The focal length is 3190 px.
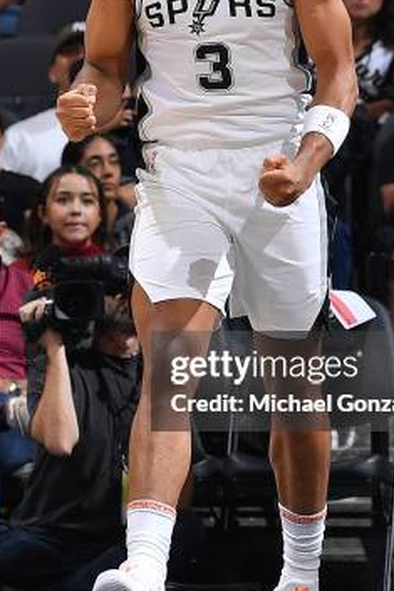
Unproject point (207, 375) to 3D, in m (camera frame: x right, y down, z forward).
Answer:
(0.03, 0.27, 10.90)

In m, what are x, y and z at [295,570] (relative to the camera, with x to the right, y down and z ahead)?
(0.26, 0.72, 8.40)

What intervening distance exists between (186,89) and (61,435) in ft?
7.79

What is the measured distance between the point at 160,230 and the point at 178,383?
53 centimetres

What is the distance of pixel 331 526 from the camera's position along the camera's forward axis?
1111cm

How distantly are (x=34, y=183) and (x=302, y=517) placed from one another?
5381 millimetres

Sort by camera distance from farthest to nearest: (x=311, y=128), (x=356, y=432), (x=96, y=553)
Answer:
(x=356, y=432)
(x=96, y=553)
(x=311, y=128)

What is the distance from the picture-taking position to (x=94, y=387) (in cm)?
1079

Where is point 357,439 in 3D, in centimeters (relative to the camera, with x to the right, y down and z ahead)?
(63, 56, 1247)

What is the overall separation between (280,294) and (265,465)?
2.83 metres

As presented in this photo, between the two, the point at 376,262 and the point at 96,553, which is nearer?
the point at 96,553

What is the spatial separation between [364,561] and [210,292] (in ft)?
11.4

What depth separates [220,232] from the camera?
26.3 feet

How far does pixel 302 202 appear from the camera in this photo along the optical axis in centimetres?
818

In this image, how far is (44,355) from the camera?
10.6 m

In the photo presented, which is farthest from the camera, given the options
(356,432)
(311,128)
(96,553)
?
(356,432)

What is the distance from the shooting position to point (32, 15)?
1620 centimetres

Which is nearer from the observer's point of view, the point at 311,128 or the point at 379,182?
the point at 311,128

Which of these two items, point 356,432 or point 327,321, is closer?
point 327,321

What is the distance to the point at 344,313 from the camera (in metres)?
10.8

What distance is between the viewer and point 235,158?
8.09 m

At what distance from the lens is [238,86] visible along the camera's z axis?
26.7 feet

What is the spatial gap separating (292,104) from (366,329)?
2.68 m
